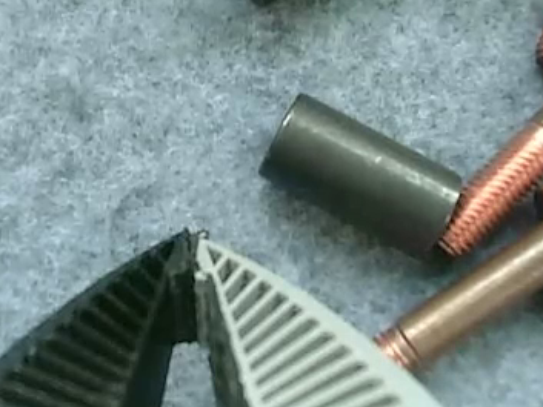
What distance is pixel (519, 257) from the camera at?
1) 24.3cm
2) 12.9cm
2
For this image, determine the depth of pixel (222, 203).
1) 43.8cm
2) 13.9cm
3) 7.8cm
4) 24.6cm
2
How far from pixel (457, 14) is pixel (519, 257)?
1) 8.2cm
2) 5.0cm
3) 13.5cm
4) 22.3cm
2
Say the depth of pixel (509, 56).
1) 14.1cm
2) 9.6cm
1
What's the depth to pixel (165, 13)?
1) 7.8cm
2) 14.0cm
2
